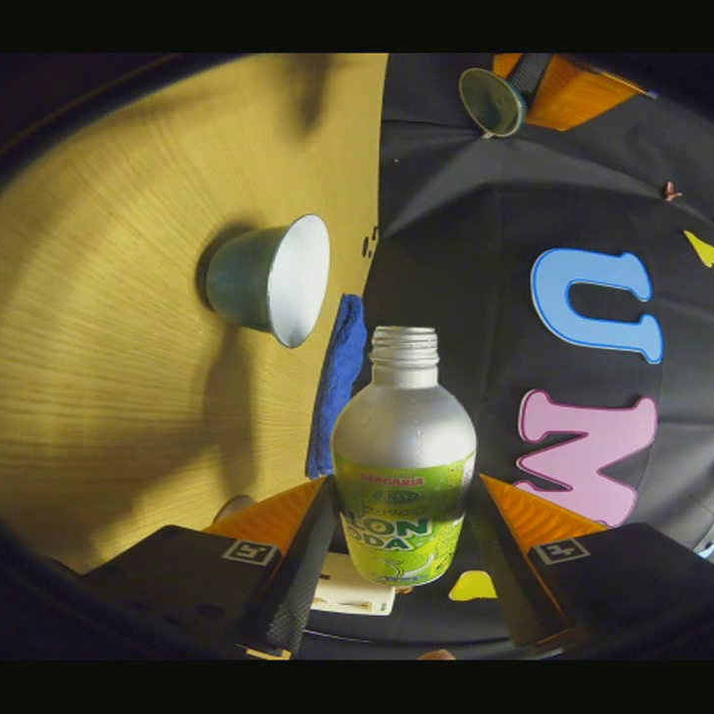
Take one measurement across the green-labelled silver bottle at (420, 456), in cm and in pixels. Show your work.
True span: about 5.6 cm
Edge pixels: (333, 456), (475, 456)
Span in pixels = 475 - 333 = 142 px
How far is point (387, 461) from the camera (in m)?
0.114
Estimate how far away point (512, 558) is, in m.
0.082
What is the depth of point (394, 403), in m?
0.121
